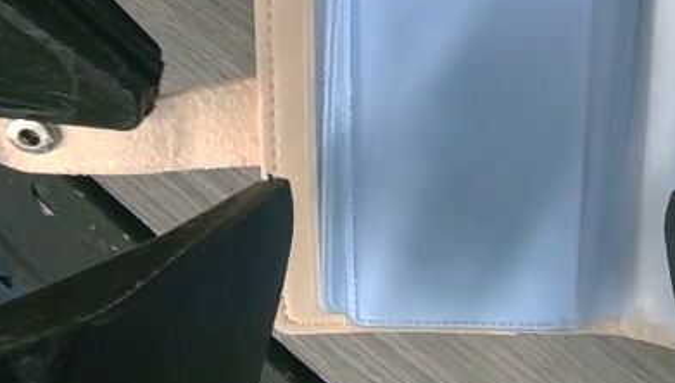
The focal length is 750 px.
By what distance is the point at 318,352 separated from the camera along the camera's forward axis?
0.24m

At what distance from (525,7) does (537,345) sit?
3.53 inches

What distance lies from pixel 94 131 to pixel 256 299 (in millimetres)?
52

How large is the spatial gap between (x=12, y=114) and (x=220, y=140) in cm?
3.8

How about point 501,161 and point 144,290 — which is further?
point 501,161

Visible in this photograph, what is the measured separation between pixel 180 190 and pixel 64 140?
9.0cm

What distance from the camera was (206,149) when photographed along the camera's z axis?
0.17 meters

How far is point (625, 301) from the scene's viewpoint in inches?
6.58

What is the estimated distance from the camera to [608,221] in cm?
15.9

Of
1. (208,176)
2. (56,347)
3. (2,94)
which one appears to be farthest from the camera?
(208,176)

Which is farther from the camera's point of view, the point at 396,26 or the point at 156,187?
the point at 156,187

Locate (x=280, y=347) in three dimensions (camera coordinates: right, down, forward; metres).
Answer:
(-0.016, 0.049, 0.248)

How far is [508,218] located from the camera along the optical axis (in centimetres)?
15.9

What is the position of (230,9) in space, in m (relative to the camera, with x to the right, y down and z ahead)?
(-0.030, -0.053, 0.221)

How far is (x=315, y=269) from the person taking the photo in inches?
6.89

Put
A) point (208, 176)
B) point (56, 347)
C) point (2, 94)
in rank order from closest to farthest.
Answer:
1. point (56, 347)
2. point (2, 94)
3. point (208, 176)

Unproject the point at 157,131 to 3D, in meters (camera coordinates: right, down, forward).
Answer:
(-0.036, -0.013, 0.164)

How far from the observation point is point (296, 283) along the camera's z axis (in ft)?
0.59

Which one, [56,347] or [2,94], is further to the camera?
[2,94]

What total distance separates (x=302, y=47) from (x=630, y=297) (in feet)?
0.31

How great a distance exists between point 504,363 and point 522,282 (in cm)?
4.2

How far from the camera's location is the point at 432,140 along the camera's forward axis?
157 mm

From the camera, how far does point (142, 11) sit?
243 mm
